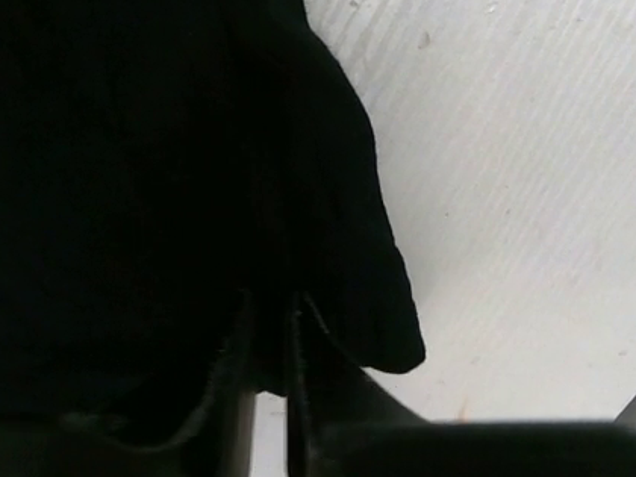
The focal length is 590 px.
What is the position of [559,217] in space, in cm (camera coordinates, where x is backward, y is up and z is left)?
(-15.7, 0.6, -6.4)

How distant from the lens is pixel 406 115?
135 mm

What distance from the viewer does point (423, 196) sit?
14.7 centimetres

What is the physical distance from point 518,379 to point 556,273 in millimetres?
40

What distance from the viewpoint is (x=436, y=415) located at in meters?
0.19

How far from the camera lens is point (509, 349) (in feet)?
0.59

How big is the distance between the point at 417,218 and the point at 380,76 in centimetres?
3.9

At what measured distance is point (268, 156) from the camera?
13.2cm

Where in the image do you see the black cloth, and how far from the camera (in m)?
(41,103), 0.121 m

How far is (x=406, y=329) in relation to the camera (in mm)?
156

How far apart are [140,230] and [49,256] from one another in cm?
2.2

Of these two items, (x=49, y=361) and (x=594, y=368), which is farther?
(x=594, y=368)

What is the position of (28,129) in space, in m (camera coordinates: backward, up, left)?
(-0.123, 0.023, 0.062)

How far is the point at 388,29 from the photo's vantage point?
0.407 ft

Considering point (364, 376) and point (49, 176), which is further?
point (49, 176)

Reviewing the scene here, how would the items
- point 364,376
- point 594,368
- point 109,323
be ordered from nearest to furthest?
point 364,376 → point 109,323 → point 594,368

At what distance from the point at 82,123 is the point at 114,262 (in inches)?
1.35

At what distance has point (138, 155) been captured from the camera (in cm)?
12.9
